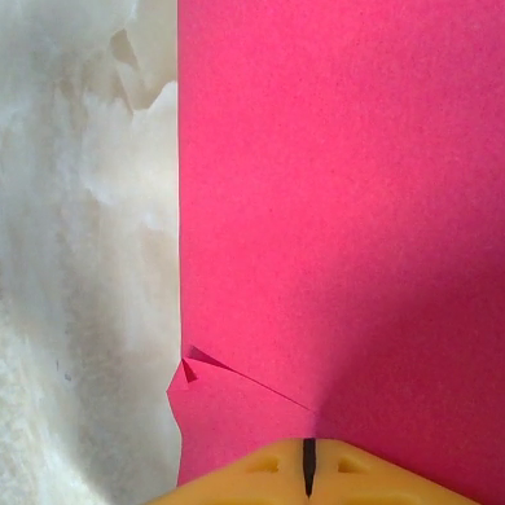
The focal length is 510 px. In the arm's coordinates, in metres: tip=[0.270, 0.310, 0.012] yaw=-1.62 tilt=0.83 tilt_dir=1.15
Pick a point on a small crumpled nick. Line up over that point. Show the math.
Small crumpled nick: pixel (193, 370)
Going straight down, the gripper lands at: (324, 460)
Gap right in the picture ≈ -0.042 m
Gap up in the picture ≈ 0.007 m
Picture right, in the arm's axes = (cos(yaw), sin(yaw)) = (cos(-1.62), sin(-1.62)) = (-0.049, -0.999)
Picture up, in the arm's axes = (-sin(yaw), cos(yaw)) = (0.999, -0.049)
Move = gap right × picture right + gap up × picture up = -0.042 × (-0.049, -0.999) + 0.007 × (0.999, -0.049) = (0.009, 0.042) m
Goal = tip + move = (0.270, 0.310) + (0.009, 0.042) = (0.279, 0.352) m
Distance to move = √(0.009² + 0.042²) = 0.043 m
Lined up already (within 0.02 m)? 0.043 ≥ 0.02, so no
